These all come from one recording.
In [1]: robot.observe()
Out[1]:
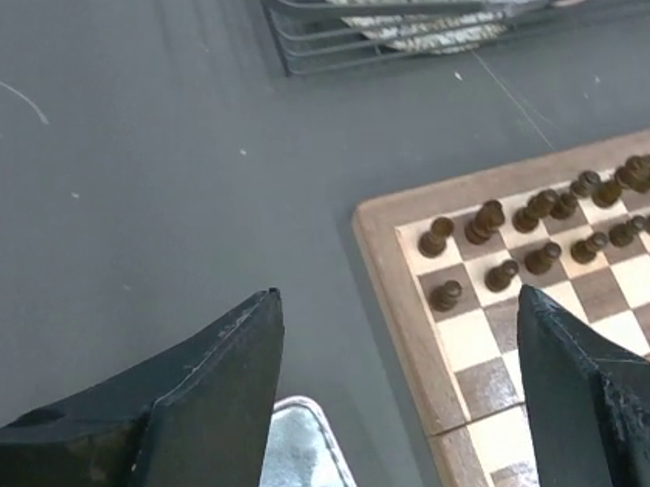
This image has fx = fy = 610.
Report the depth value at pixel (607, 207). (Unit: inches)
15.0
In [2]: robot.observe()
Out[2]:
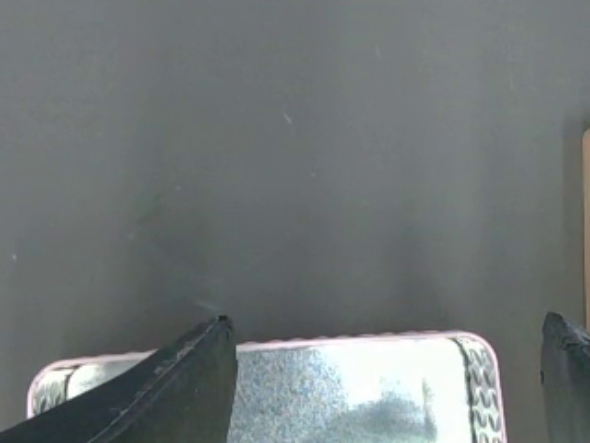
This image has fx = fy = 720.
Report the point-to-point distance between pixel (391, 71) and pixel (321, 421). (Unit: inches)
6.4
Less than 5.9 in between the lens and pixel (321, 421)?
No.
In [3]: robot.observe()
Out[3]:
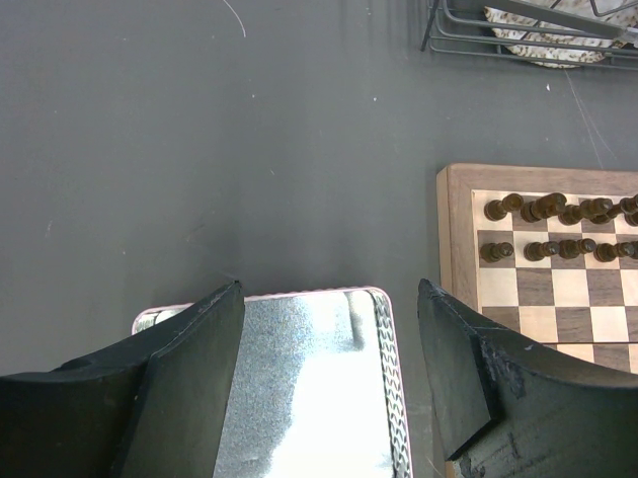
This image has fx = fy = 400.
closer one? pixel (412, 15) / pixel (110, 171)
pixel (110, 171)
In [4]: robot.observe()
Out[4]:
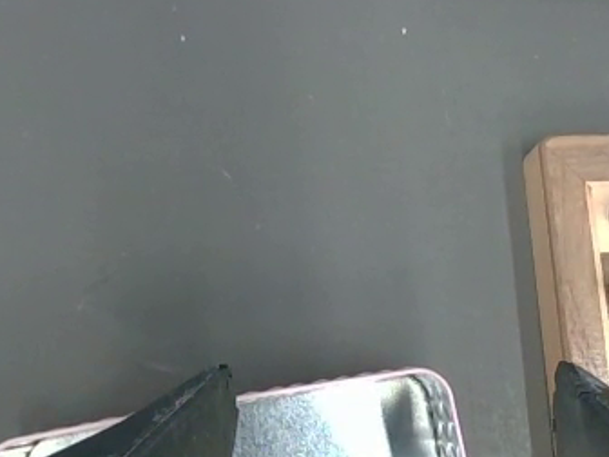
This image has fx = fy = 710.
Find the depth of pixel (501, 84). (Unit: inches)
13.6
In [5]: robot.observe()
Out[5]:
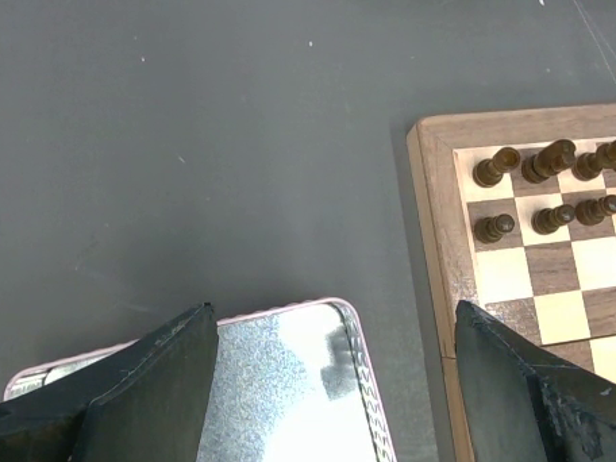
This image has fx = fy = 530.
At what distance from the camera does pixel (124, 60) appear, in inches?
13.0
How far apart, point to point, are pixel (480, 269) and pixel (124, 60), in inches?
9.8
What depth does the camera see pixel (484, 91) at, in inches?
13.7
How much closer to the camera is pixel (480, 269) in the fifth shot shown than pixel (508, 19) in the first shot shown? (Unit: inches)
4.9
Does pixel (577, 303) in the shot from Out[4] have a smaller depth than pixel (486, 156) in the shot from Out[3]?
Yes.
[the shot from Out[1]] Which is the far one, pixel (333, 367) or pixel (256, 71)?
pixel (256, 71)
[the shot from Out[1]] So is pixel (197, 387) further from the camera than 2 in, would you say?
Yes.
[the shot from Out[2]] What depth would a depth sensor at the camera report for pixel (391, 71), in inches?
13.3
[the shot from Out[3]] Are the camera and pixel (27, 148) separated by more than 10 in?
Yes.
